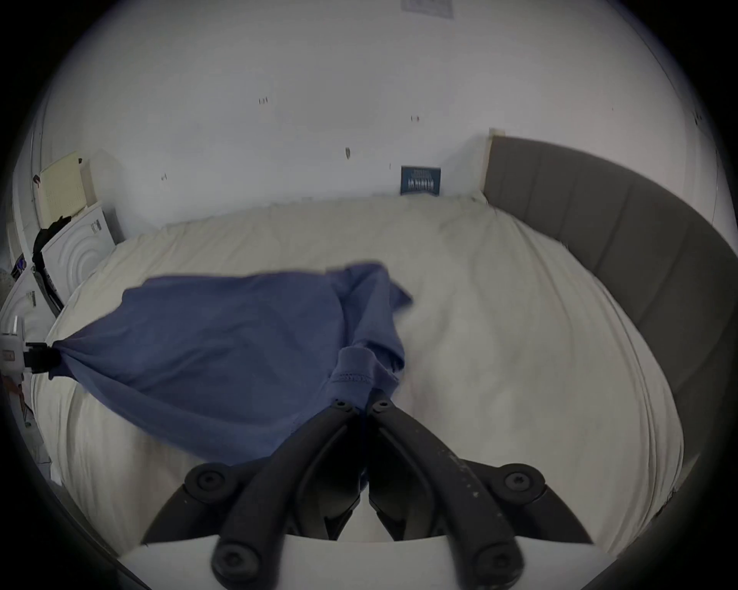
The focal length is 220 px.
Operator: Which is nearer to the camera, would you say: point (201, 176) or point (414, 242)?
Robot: Point (414, 242).
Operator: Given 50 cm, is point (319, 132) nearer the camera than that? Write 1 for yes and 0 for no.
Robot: 0
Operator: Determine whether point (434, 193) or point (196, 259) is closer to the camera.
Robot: Point (196, 259).
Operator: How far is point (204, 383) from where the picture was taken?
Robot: 19.4 cm.
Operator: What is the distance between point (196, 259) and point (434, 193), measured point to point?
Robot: 93.3 cm.
